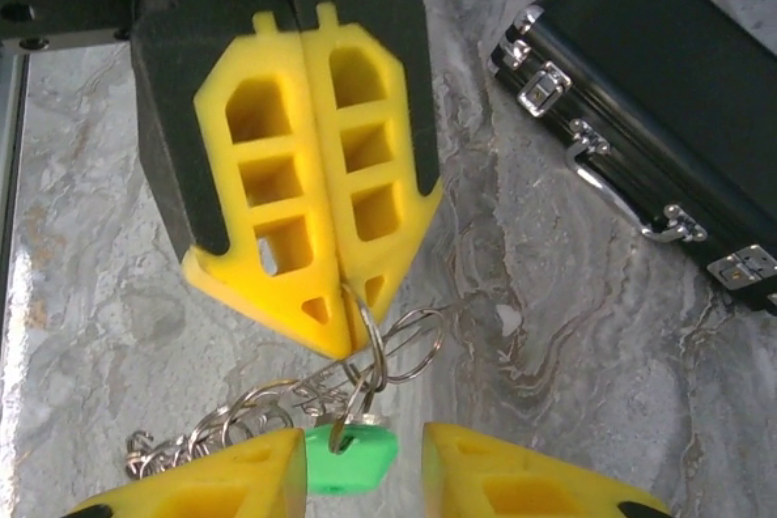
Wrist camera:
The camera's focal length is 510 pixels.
- Looking at the gripper, is the black box @ <656, 92> off to its left or its right?
= right
- After a 20 inches push forward along its pointing axis, is the end effector still shy of the black box @ <656, 92>? Answer yes or no.
= no
